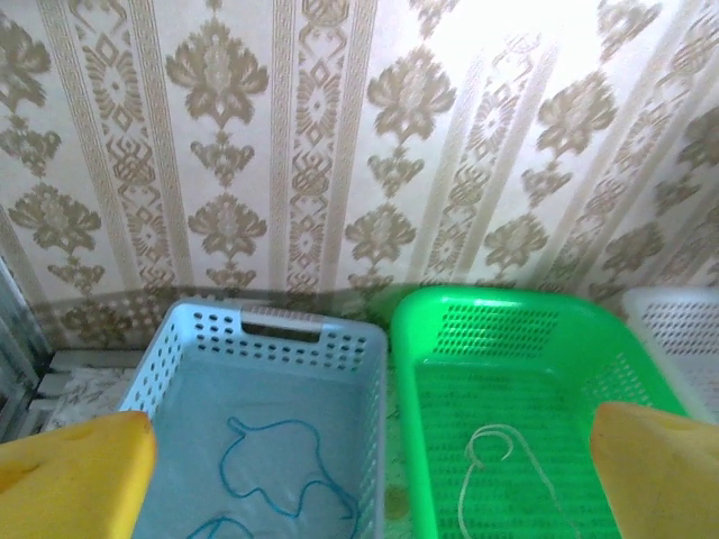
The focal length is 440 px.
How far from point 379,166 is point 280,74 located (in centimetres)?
10.8

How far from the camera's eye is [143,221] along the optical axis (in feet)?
1.251

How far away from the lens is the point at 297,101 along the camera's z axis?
12.79 inches

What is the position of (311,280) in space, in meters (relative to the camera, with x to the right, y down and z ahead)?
(-0.053, 0.010, 0.452)

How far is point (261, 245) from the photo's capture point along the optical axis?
41.5cm

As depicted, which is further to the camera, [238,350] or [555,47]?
[238,350]

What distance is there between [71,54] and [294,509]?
382 mm

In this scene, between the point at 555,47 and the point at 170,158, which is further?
the point at 170,158

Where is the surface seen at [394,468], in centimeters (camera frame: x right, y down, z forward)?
(3.0, 18.7, 40.9)

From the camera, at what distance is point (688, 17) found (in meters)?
0.313

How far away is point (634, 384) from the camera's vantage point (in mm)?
440

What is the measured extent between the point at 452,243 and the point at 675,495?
0.376 m

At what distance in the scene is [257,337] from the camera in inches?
17.35

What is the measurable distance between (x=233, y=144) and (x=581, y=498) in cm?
45.4

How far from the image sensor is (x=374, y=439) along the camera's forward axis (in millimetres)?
369

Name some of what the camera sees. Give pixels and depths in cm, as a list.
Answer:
- blue basket (270, 326): 43.3 cm

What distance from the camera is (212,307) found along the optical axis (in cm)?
42.1

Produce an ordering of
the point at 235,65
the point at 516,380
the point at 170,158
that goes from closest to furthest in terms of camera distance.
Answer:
the point at 235,65 < the point at 170,158 < the point at 516,380
